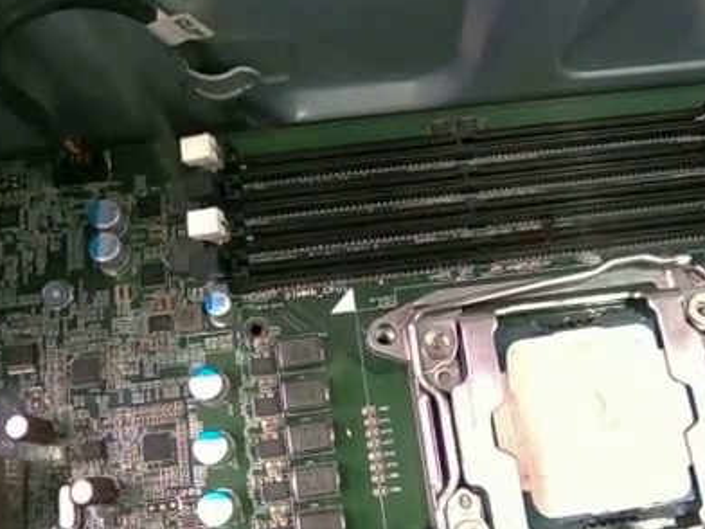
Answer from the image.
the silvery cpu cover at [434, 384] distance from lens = 173 mm
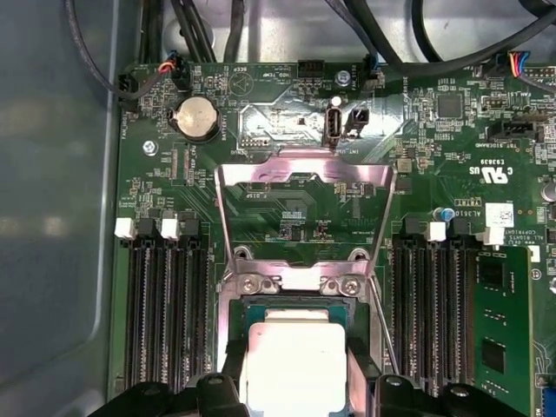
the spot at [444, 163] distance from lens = 165 mm
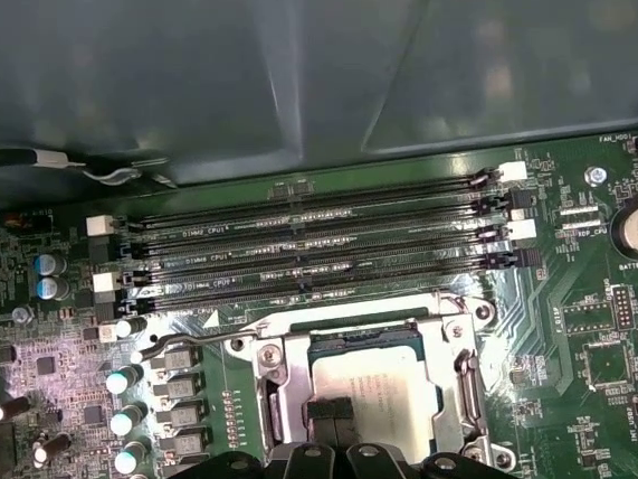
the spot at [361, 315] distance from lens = 167 mm
